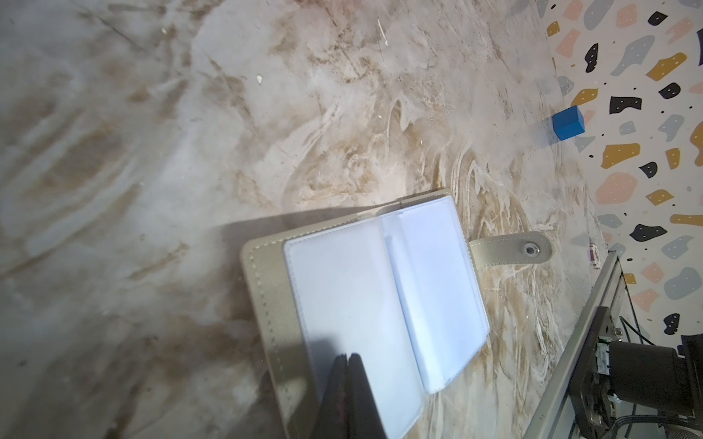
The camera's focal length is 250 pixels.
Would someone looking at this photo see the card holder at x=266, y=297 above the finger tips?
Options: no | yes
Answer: yes
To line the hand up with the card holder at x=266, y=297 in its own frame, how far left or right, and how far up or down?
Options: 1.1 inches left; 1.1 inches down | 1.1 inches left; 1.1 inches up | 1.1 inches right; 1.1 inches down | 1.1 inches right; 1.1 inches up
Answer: 1.1 inches left; 1.1 inches up
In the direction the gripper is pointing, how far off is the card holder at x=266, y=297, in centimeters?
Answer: 0.9 centimeters
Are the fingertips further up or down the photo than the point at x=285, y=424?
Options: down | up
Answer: up
